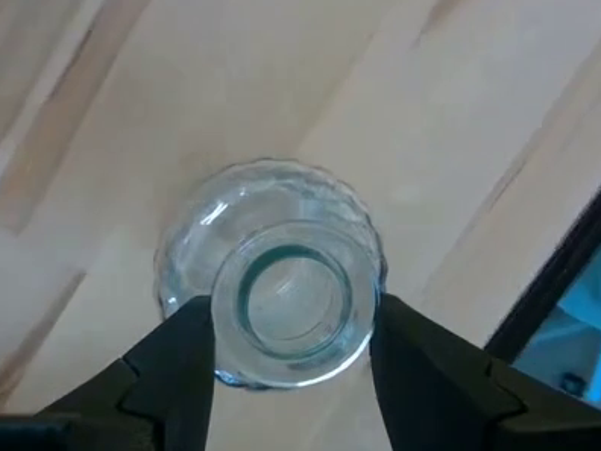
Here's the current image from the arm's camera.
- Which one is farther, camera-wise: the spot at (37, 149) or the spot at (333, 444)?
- the spot at (333, 444)
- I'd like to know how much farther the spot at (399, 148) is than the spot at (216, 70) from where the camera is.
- ~3.1 centimetres
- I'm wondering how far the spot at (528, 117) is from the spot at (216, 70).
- ~13.9 centimetres
